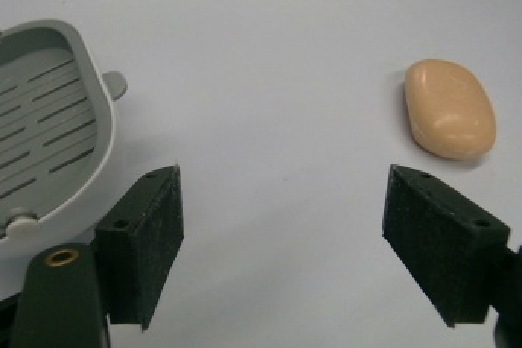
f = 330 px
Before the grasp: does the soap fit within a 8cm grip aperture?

Yes.

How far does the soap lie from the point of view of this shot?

Approximately 21.2cm.

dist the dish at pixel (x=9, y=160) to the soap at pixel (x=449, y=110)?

Approximately 24.8cm.

